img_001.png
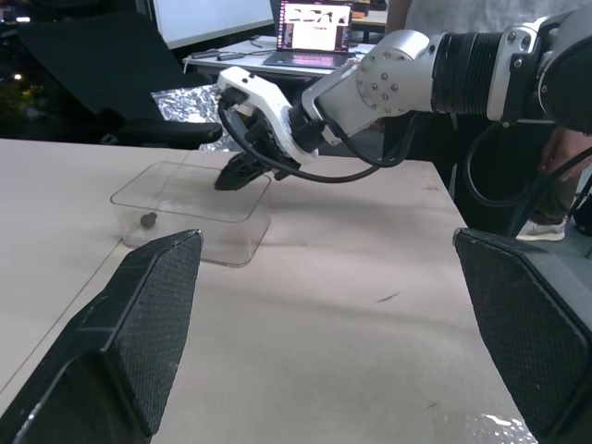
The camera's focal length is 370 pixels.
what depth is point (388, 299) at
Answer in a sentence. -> The scene depth at point (388, 299) is 328 mm.
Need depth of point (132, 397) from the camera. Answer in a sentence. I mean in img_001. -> As far as I can tell, point (132, 397) is 62 mm from the camera.
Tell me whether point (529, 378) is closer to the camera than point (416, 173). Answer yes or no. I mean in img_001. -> Yes
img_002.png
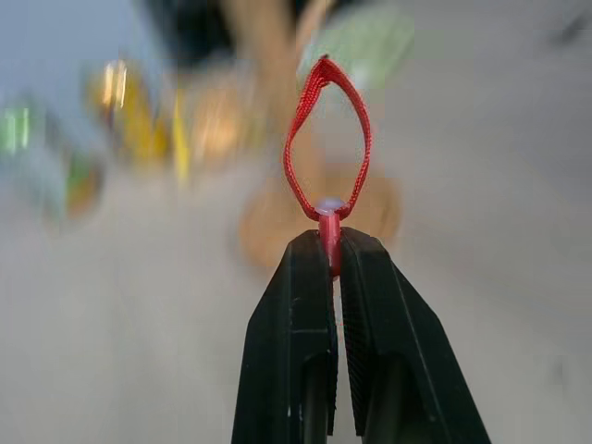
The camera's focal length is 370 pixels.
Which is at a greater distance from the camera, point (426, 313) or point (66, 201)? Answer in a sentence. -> Between point (426, 313) and point (66, 201), the object deeper in the scene is point (66, 201).
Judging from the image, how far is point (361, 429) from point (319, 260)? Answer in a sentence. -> A straight line from point (361, 429) to point (319, 260) would be 34 mm long.
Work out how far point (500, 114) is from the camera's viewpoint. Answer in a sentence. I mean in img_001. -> The range from the camera to point (500, 114) is 262 mm.
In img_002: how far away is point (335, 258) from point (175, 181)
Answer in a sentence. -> The direct distance between point (175, 181) and point (335, 258) works out to 359 mm.
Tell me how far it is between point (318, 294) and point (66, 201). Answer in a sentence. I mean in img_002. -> The distance of point (318, 294) from point (66, 201) is about 436 mm.
